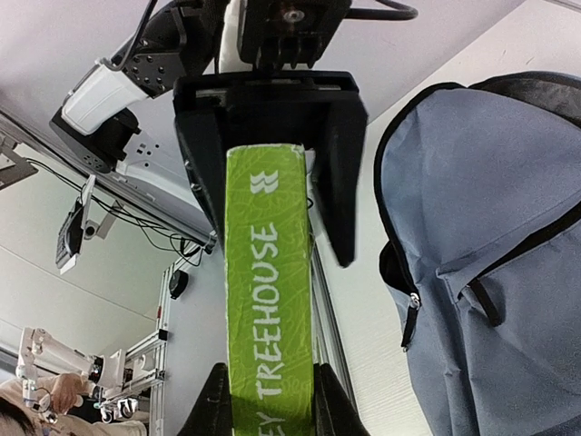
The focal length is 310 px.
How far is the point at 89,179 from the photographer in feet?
1.944

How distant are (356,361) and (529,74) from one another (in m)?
0.433

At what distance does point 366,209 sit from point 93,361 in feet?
3.025

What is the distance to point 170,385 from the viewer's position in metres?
0.654

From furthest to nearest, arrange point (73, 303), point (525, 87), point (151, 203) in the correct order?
point (73, 303) > point (151, 203) > point (525, 87)

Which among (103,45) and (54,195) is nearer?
(103,45)

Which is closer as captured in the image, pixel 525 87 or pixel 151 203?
pixel 525 87

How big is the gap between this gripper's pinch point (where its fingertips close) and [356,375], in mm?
336

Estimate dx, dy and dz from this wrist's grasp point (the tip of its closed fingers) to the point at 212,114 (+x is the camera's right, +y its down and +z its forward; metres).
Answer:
(-0.035, -0.099, 0.044)

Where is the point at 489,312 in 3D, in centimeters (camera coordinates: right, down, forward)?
(17.3, 7.9, 21.6)

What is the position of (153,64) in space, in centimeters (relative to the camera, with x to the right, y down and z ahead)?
(-10.3, -12.3, 21.4)

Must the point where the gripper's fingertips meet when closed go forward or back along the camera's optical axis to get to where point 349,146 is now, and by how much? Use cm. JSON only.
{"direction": "forward", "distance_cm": 5.0}

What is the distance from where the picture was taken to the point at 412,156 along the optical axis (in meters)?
0.323

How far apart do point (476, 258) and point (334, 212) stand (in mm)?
212

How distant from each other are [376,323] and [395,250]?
0.443ft

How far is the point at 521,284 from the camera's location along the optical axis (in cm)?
20.7

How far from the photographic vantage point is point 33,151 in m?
0.593

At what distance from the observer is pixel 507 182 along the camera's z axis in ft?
0.863

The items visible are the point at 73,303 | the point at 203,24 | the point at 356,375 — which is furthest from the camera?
the point at 73,303

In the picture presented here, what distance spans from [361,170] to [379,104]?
0.164 m

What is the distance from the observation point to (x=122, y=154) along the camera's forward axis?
1.330 ft

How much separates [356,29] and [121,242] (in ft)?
4.247

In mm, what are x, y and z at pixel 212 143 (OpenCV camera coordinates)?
(-32, -33, 135)

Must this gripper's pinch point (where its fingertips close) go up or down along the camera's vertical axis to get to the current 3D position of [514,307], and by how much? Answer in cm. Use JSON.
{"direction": "down", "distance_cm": 2.3}

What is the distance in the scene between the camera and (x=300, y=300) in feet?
0.260

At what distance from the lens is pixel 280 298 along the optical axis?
3.13 inches

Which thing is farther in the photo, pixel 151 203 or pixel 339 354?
pixel 151 203
